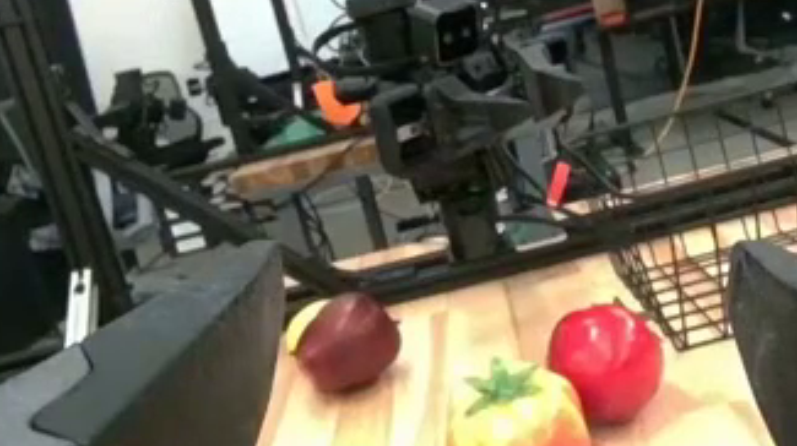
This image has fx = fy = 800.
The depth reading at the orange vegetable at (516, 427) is 16 inches.
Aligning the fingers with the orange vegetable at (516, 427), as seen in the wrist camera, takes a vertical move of 9 inches down.
